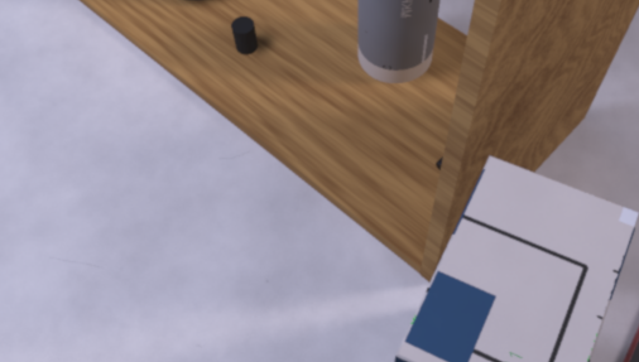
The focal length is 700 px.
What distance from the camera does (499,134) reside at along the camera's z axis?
33.9cm

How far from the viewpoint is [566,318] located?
0.250 metres

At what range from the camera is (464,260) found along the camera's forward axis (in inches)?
10.37

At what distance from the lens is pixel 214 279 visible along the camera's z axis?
45.2 cm

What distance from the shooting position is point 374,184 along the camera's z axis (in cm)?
47.1

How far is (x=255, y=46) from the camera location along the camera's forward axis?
0.531m

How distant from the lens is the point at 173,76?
53.8cm

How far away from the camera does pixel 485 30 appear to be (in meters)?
0.246

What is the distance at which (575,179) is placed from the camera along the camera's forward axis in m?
0.476
